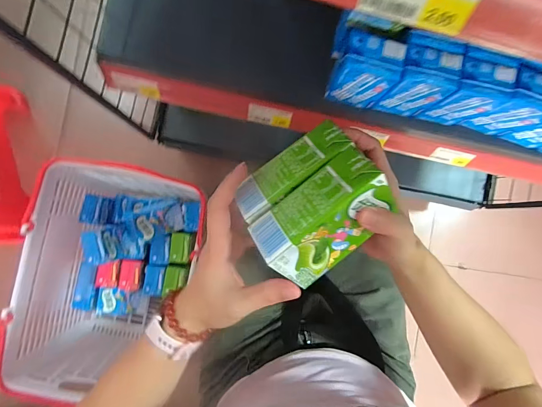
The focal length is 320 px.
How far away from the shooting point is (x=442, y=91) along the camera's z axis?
14.05 inches

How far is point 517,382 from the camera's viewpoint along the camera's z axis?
0.302 m

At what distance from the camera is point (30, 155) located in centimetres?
89.9

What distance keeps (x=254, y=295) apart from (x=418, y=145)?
599 millimetres

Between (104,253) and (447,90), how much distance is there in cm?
62.7

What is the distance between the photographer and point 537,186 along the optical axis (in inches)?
23.45

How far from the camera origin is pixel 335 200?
229mm

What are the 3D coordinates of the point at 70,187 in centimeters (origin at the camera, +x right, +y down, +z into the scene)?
(-40.0, -3.2, 69.1)

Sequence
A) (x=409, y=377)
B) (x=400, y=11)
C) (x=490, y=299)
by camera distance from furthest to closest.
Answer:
(x=490, y=299) > (x=409, y=377) > (x=400, y=11)

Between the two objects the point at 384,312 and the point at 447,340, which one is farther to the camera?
the point at 384,312

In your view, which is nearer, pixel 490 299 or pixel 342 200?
pixel 342 200

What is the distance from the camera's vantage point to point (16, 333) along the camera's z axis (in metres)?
0.639

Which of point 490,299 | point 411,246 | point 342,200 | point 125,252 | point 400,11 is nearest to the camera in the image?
point 400,11

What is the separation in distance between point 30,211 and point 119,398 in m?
0.455

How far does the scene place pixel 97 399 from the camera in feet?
1.044

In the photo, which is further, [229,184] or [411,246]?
[411,246]

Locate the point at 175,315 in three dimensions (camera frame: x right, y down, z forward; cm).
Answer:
(-8.2, 9.8, 29.0)

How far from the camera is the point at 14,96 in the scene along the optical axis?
832mm

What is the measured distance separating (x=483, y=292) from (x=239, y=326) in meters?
1.234

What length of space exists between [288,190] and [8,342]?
2.162ft

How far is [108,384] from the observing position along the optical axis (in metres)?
0.323

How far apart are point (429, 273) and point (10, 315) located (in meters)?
0.706

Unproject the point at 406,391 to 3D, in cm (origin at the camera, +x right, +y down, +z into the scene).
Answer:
(21.3, 29.3, 48.7)
